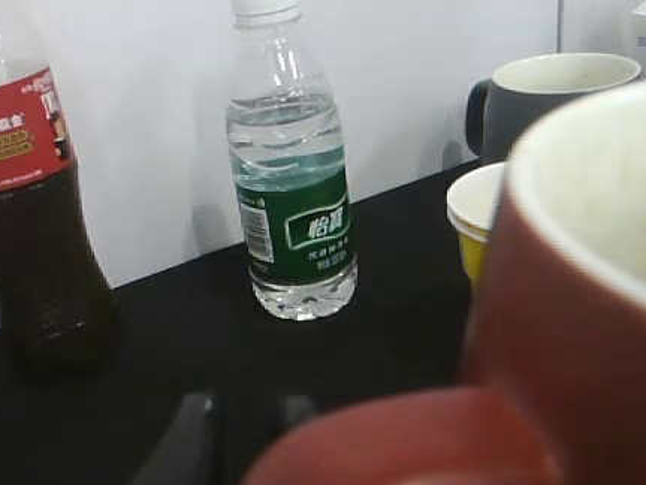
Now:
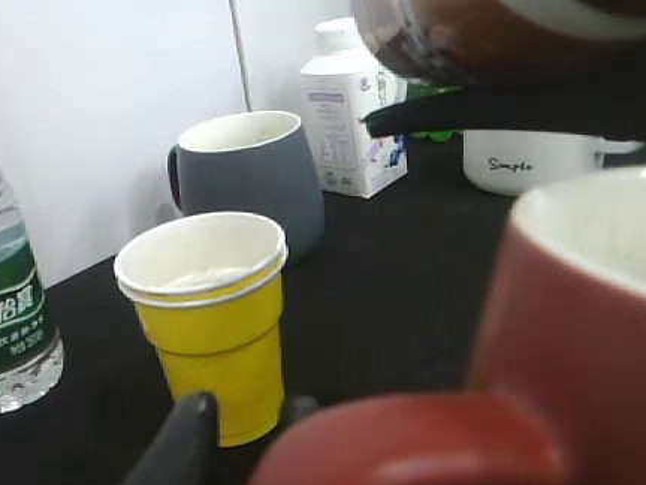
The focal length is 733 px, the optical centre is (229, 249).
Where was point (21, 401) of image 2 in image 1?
[316, 314]
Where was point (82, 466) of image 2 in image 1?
[379, 383]
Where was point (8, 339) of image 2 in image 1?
[317, 254]
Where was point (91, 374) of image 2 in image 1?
[381, 300]
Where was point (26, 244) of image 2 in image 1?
[343, 167]
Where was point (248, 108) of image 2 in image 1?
[561, 48]
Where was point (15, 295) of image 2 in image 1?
[329, 214]
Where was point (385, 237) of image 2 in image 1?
out of view
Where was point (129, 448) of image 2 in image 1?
[425, 376]
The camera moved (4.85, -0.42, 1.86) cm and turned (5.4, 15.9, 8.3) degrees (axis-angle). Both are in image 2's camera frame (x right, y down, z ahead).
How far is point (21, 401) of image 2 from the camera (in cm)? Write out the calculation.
Same point in image 1: (316, 314)
Lens distortion: small
Without the rotation = (316, 314) rotated by (-5.4, -15.9, -8.3) degrees = (125, 386)
Disparity in x = 125 − 21 = 104 px
Pixels from centre = 125 − 229 = -104 px
Depth = (focal length × move right − pixels from centre × move ahead) ÷ disparity = (733 × 4.85 − (-104) × 1.86) ÷ 104 = (3555.05 − (-193.44)) ÷ 104 = 3748.49 ÷ 104 = 36.0 cm
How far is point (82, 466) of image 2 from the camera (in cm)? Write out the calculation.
Same point in image 1: (379, 383)
Lens distortion: small
Without the rotation = (379, 383) rotated by (-5.4, -15.9, -8.3) degrees = (198, 444)
Disparity in x = 198 − 82 = 116 px
Pixels from centre = 198 − 229 = -31 px
Depth = (focal length × move right − pixels from centre × move ahead) ÷ disparity = (733 × 4.85 − (-31) × 1.86) ÷ 116 = (3555.05 − (-57.66)) ÷ 116 = 3612.71 ÷ 116 = 31.1 cm
